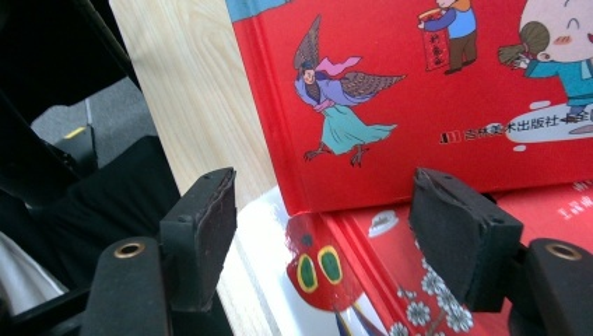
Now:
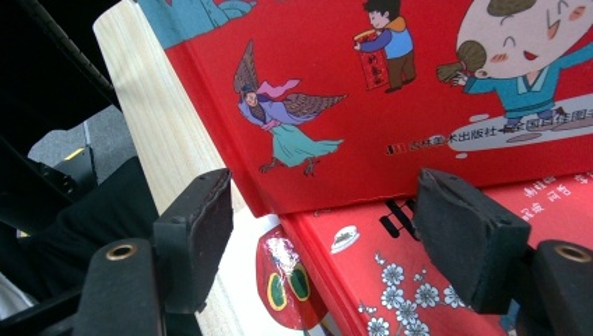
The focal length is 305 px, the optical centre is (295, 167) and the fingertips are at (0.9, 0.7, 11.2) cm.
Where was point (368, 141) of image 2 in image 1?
[422, 127]
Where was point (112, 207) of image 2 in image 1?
[126, 185]
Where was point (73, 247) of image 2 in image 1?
[85, 222]
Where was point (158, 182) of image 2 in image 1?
[179, 160]
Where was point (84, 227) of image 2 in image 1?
[97, 203]
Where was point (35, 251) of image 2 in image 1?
[47, 224]
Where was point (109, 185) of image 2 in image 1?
[119, 163]
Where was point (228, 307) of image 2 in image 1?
[255, 288]
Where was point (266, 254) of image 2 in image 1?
[297, 232]
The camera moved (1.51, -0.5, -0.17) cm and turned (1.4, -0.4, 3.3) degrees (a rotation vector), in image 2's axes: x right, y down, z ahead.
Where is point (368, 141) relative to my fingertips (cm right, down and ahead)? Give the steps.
In image 1: (422, 127)
Lens distortion: small
Without the rotation = (422, 127) rotated by (-1.4, 0.4, -3.3) degrees = (422, 127)
Shift in x = 422 - 368 = 54 px
Pixels from centre = 422 - 295 = 127 px
Depth = (focal length × move right - pixels from centre × move ahead) / shift = (305 × 1.51 - 127 × (-0.17)) / 54 = (460.55 - (-21.59)) / 54 = 482.14 / 54 = 8.9 cm
Right of the camera = (x - centre x) × depth / focal length = (368 - 295) × 8.9 / 305 = 2.1 cm
Down from the camera = (y - centre y) × depth / focal length = (141 - 167) × 8.9 / 305 = -0.8 cm
Offset = (right, down, depth) - fingertips = (2.1, -0.8, 8.9) - (0.9, 0.7, 11.2) = (1.2, -1.5, -2.3) cm
Is that point where the fingertips would close? no
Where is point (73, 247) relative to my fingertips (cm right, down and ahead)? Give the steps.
In image 1: (85, 222)
Lens distortion: small
Without the rotation = (85, 222) rotated by (-1.4, 0.4, -3.3) degrees = (91, 241)
Shift in x = 91 - 73 = 18 px
Pixels from centre = 91 - 295 = -204 px
Depth = (focal length × move right - pixels from centre × move ahead) / shift = (305 × 1.51 - (-204) × (-0.17)) / 18 = (460.55 - 34.68) / 18 = 425.87 / 18 = 23.7 cm
Right of the camera ≈ -17.5 cm
Down from the camera ≈ 6.3 cm
Offset = (right, down, depth) - fingertips = (-17.5, 6.3, 23.7) - (0.9, 0.7, 11.2) = (-18.4, 5.6, 12.5) cm
Is that point where the fingertips would close? no
